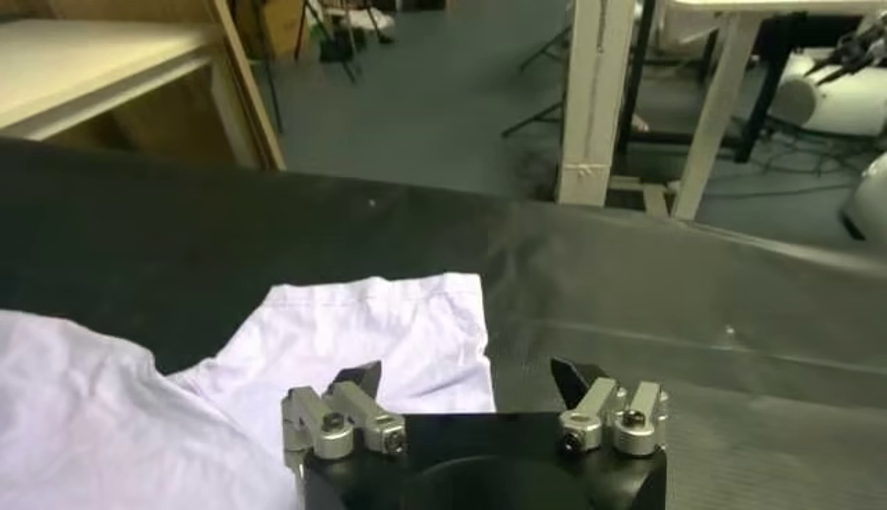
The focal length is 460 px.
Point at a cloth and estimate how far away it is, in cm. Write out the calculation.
Location: (325, 329)
Opposite edges: (192, 391), (484, 326)
Apparent span = √((484 - 192)² + (391 - 326)²) = 299 px
Physical span ≈ 17.9 cm
Depth = focal length · physical span / apparent span = 460 · 17.9 / 299 = 27.5 cm
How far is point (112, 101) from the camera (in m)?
0.82
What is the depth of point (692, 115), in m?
2.34
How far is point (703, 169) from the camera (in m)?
1.20
